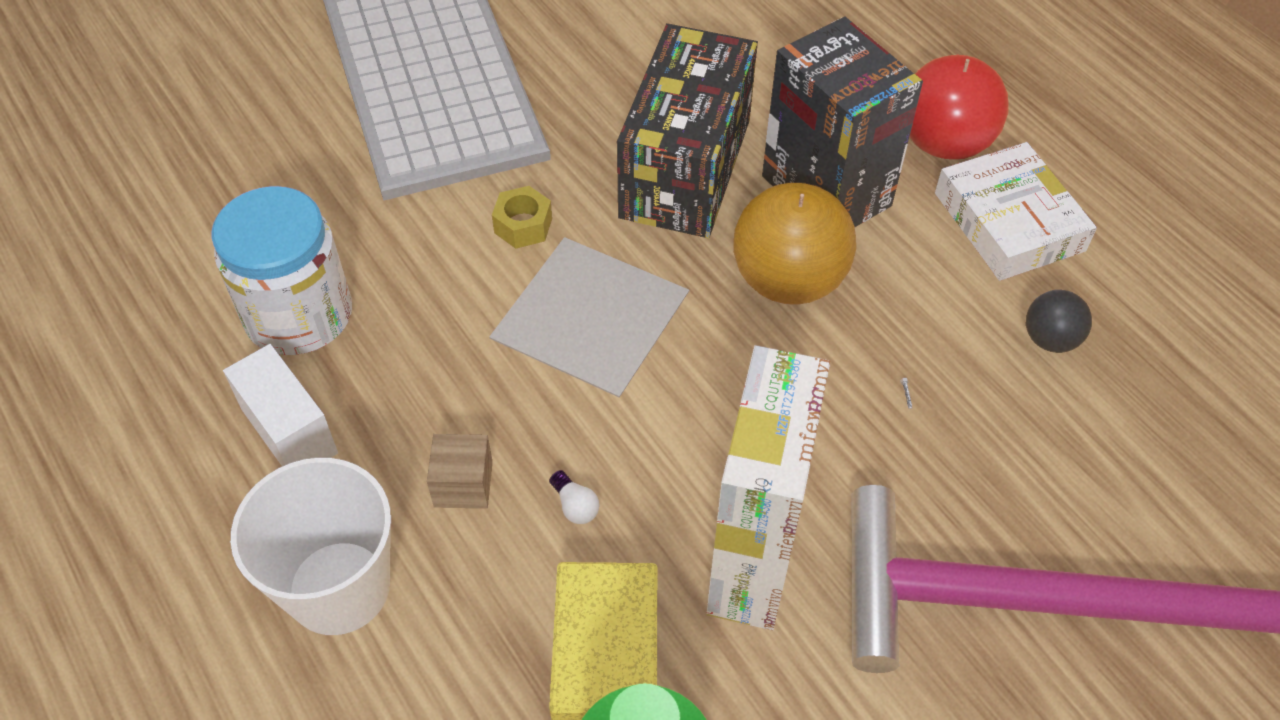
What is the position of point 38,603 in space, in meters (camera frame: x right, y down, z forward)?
(-0.360, 0.146, 0.751)

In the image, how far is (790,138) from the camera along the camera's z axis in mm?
890

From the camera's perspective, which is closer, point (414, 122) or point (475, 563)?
point (475, 563)

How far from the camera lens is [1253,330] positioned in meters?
0.870

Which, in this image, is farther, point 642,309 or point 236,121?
point 236,121

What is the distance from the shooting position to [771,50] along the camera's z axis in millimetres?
1033

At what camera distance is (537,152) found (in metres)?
0.948

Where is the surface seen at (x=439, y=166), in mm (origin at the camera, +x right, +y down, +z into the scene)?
(-150, -145, 938)

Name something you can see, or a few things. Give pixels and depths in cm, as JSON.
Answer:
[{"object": "block", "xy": [280, 408], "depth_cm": 77.6}, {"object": "ball", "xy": [1058, 321], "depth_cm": 82.7}]

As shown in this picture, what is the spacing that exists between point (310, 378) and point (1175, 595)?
0.560m

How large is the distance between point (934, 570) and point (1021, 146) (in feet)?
1.185

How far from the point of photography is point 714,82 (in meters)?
0.893

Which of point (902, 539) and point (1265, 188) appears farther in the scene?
point (1265, 188)

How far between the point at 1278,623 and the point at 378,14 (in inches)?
31.18

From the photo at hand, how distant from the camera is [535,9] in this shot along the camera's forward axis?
1062mm

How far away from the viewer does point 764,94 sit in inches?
39.50

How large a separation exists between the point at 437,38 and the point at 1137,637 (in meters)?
0.682

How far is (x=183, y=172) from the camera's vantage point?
953 millimetres
